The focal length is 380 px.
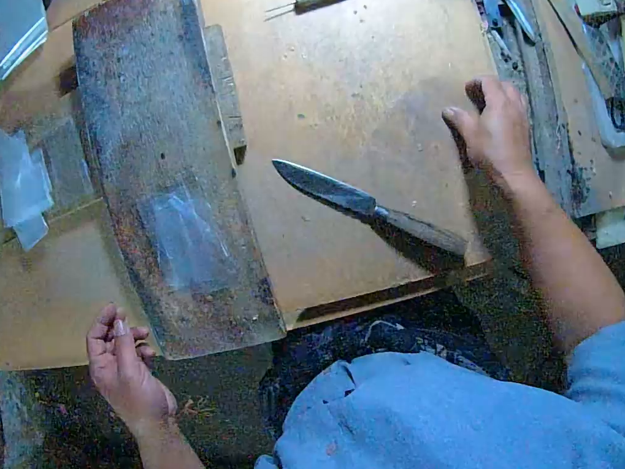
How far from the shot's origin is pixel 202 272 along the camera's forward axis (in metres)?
0.438

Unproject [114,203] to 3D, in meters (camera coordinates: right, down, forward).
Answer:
(-0.246, -0.038, 0.420)

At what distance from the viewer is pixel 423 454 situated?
21.5 cm

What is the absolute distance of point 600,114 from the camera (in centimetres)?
39.4

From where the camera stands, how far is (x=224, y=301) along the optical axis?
0.448 metres

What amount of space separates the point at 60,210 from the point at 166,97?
0.231 metres

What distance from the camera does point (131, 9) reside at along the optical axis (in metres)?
0.361

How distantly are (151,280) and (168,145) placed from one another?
167mm

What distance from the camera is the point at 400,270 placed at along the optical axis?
1.547 ft

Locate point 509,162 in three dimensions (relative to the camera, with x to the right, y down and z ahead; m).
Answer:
(0.204, -0.075, 0.351)

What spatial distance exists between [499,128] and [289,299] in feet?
1.078

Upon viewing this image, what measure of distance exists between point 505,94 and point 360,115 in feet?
0.576

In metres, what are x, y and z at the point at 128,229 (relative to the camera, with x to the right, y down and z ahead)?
(-0.228, -0.005, 0.429)

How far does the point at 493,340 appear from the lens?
386 millimetres

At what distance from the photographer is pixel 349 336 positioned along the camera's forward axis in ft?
1.524

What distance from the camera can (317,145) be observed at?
450mm

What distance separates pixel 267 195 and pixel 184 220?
10.8 centimetres
